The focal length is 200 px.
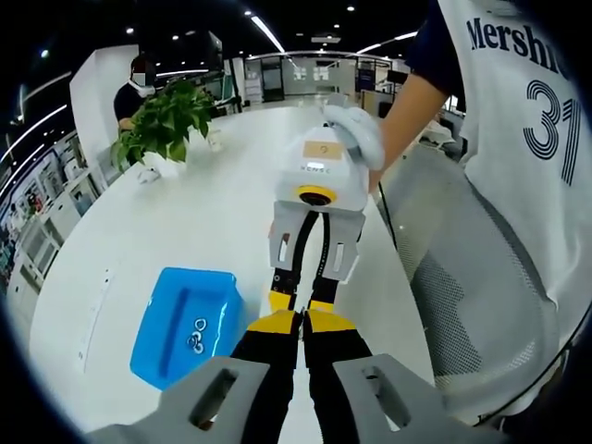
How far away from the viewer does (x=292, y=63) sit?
14.773ft

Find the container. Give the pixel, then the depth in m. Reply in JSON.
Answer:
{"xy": [162, 315], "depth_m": 0.199}

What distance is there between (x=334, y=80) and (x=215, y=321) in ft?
20.85

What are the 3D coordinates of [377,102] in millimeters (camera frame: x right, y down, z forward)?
(1991, -3048, 3982)

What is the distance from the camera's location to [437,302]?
0.22m

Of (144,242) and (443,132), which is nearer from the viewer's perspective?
(144,242)

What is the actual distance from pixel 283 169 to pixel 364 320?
0.21 metres

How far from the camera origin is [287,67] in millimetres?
4613

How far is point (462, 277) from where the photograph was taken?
0.21 m

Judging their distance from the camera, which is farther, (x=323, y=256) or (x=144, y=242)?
(x=144, y=242)

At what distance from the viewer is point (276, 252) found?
17.9cm

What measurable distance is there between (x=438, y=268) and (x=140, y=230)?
2.119 feet

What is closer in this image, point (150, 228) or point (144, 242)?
point (144, 242)

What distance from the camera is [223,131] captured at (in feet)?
3.18

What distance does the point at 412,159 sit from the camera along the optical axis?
1.056 ft

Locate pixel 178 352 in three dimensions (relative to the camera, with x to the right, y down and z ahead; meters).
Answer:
(-0.161, 0.174, 0.179)

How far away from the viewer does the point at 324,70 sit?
4526 millimetres

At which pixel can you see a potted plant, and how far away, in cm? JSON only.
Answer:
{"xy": [167, 121], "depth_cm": 39.0}

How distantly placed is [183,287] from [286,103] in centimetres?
606.7
